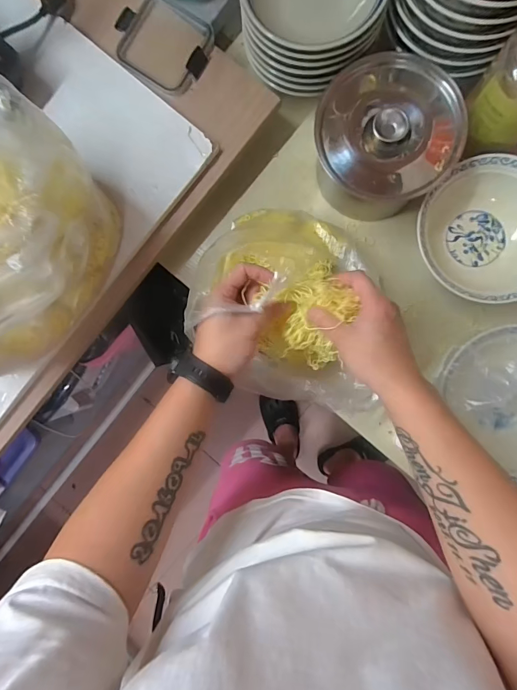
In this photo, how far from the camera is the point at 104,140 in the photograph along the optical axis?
510mm

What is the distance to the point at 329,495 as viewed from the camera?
1.559 ft

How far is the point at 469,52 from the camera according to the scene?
1.534 feet

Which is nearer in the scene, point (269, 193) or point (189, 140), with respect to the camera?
point (189, 140)

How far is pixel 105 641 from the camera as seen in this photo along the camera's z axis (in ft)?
0.91

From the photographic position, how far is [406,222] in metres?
0.57

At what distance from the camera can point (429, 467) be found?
0.34 meters

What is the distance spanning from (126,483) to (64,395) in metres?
0.90

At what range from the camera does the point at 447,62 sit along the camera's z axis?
0.49 metres

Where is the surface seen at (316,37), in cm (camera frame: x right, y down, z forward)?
(7.8, -41.7, 51.4)

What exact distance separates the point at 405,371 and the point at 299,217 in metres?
0.26

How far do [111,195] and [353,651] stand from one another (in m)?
0.54

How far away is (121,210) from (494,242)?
52.3cm

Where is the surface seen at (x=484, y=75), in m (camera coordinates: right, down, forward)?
(0.285, -0.339, 0.478)

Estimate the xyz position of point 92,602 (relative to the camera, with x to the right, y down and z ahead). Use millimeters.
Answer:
(-126, 195, 293)

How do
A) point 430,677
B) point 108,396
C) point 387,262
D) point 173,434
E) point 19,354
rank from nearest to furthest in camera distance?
point 430,677, point 173,434, point 19,354, point 387,262, point 108,396

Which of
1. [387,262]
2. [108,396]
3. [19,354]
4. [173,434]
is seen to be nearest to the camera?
[173,434]

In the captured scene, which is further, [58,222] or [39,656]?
[58,222]

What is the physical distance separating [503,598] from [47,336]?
49.8 cm

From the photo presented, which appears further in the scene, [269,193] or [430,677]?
[269,193]

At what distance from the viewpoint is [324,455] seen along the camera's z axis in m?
1.29

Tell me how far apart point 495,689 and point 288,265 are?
35.2 centimetres

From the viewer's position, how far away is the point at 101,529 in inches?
12.66
